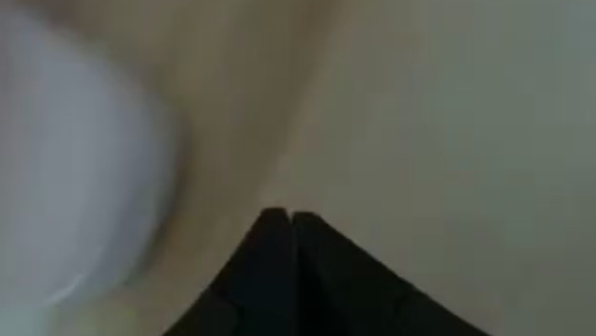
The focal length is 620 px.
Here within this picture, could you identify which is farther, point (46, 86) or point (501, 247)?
point (46, 86)

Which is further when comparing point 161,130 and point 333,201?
point 161,130

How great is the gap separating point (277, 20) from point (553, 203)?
0.281ft

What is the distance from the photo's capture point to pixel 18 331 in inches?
8.16

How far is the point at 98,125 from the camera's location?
0.177m

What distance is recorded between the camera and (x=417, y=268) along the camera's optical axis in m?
0.151

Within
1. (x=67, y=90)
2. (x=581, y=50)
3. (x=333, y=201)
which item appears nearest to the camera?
(x=581, y=50)

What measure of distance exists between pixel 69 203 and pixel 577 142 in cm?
13.5

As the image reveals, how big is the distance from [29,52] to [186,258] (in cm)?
8.8

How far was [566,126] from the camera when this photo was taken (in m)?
0.141

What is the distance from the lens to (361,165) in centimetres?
16.0

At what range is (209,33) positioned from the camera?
18.4 centimetres

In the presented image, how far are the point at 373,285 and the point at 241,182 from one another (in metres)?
0.100

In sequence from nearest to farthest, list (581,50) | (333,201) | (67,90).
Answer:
(581,50), (333,201), (67,90)

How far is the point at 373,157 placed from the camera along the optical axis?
0.159m

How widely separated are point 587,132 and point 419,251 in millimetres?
45

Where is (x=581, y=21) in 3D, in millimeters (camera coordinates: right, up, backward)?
(62, 32, -141)

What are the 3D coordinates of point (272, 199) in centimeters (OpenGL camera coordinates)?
(-0.7, -0.8, -17.0)

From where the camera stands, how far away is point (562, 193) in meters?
0.140

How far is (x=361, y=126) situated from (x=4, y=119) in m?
0.120

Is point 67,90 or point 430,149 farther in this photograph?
point 67,90

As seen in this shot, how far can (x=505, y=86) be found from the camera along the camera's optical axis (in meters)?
0.147

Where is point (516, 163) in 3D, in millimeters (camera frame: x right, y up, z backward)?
(48, 1, -144)
